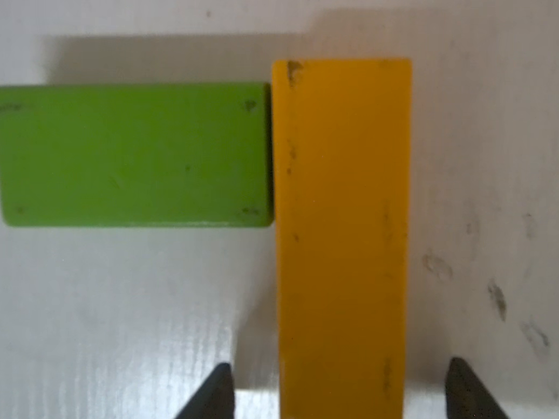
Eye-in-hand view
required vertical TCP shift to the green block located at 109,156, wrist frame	Up: 5.9 centimeters.
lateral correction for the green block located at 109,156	Left.
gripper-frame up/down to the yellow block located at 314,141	Up: 6.2 centimeters.
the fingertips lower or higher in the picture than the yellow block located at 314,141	Lower.
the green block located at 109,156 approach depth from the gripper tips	0.6 centimeters.
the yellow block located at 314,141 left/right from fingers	Left: 0.3 centimeters.
